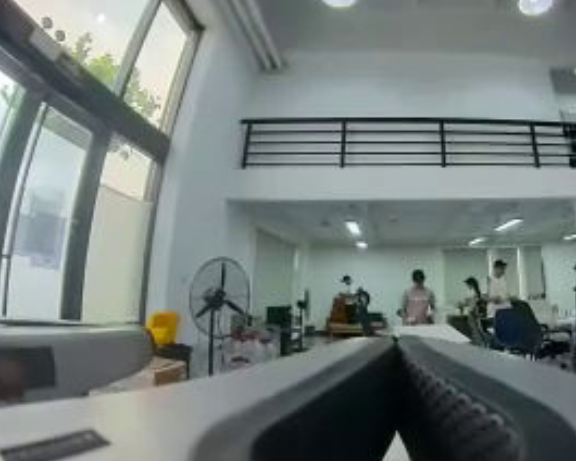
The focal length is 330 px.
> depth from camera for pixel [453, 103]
Around 414.5cm.
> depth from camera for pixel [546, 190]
Around 341.1cm.
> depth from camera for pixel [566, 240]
Around 584.6cm.
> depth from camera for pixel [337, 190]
Around 429.7cm.
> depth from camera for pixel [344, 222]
Around 581.4cm.
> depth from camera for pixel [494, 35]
Around 397.1cm.
